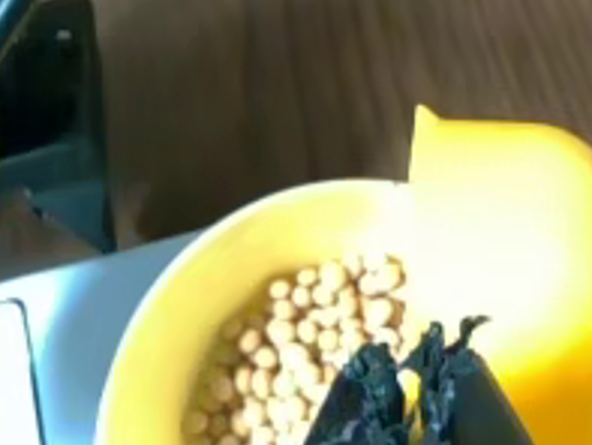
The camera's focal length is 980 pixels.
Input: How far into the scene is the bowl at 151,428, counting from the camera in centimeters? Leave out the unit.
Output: 25.3
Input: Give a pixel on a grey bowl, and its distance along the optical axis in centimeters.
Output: no grey bowl in this image
